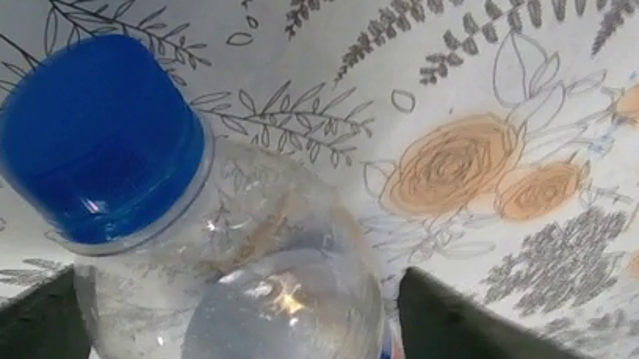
### Would the blue cap @ (97, 137) go between two walls 10 mm apart?
(A) Yes (B) No
B

### How far is the bottle @ (237, 320) from the blue cap @ (97, 137)?
(A) 20 mm (B) 4 mm (C) 9 mm (D) 42 mm
D

### What's the distance from my viewpoint to the blue cap @ (97, 137)?
(A) 21 mm (B) 43 mm (C) 11 mm (D) 86 mm
D

### Depth of the bottle @ (237, 320) from the viewer?
(A) 108 mm (B) 231 mm
A

